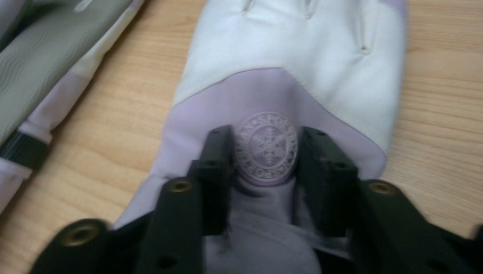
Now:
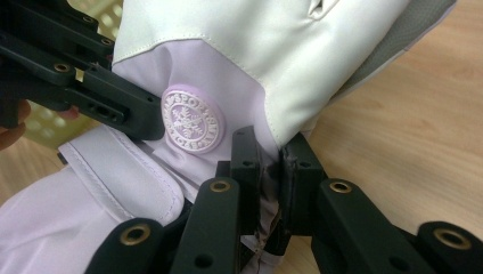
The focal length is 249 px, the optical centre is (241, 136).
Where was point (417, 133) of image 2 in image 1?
[182, 29]
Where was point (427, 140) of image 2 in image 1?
[190, 33]
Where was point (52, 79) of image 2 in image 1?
moved
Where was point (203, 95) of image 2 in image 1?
moved
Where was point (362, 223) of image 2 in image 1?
on the gripper
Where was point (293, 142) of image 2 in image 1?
on the gripper
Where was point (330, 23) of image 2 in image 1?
moved
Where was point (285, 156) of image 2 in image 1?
on the gripper
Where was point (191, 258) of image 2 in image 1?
on the gripper
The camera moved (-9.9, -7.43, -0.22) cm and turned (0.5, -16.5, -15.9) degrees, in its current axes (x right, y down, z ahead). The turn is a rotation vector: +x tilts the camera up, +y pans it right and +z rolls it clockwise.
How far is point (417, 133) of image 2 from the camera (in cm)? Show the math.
In image 1: (182, 29)
Lens distortion: small
Without the rotation = (182, 29) rotated by (-0.5, 16.5, 15.9) degrees = (285, 30)
Shift in x = 285 − 417 = -132 px
Pixels from centre = 285 − 241 = 44 px
Depth = (focal length × move right − pixels from centre × move ahead) / shift = (249 × (-9.9) − 44 × (-0.22)) / (-132) = (-2465.1 − (-9.68)) / (-132) = -2455.42 / (-132) = 18.6 cm
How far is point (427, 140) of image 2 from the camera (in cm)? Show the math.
In image 1: (190, 33)
Lens distortion: small
Without the rotation = (190, 33) rotated by (-0.5, 16.5, 15.9) degrees = (291, 36)
Shift in x = 291 − 427 = -136 px
Pixels from centre = 291 − 241 = 50 px
Depth = (focal length × move right − pixels from centre × move ahead) / shift = (249 × (-9.9) − 50 × (-0.22)) / (-136) = (-2465.1 − (-11)) / (-136) = -2454.1 / (-136) = 18.0 cm
